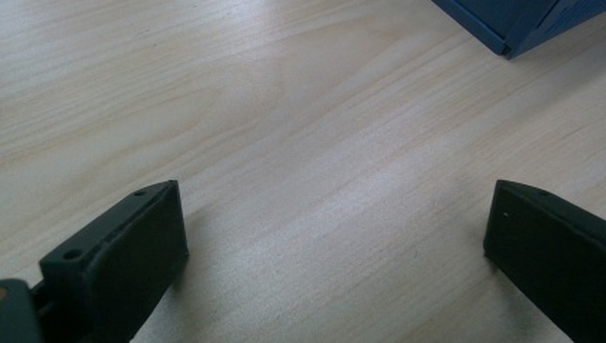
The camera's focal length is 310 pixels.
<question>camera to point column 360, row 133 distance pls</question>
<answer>11.7 cm</answer>
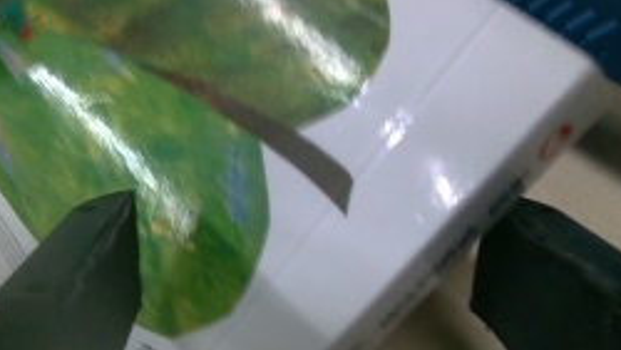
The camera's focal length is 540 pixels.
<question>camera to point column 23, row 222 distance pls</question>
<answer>13.4 cm</answer>
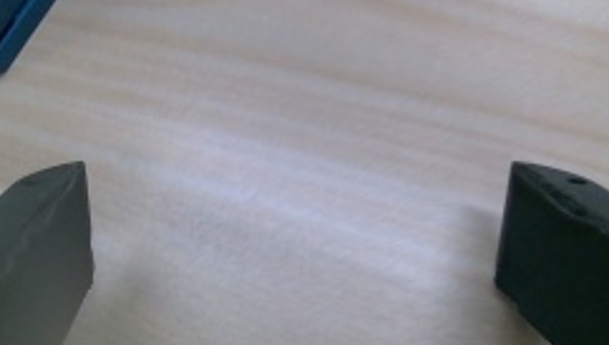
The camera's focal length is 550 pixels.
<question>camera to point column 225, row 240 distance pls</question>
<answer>10.9 cm</answer>
